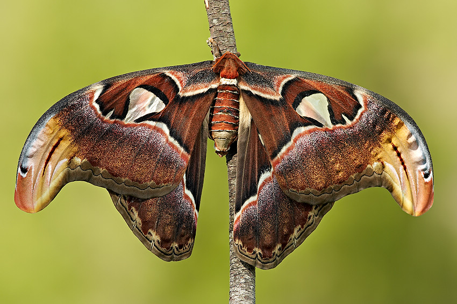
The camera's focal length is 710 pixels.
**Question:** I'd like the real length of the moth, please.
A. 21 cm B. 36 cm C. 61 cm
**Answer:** A.

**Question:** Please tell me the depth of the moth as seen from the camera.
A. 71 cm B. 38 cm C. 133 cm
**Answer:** B.

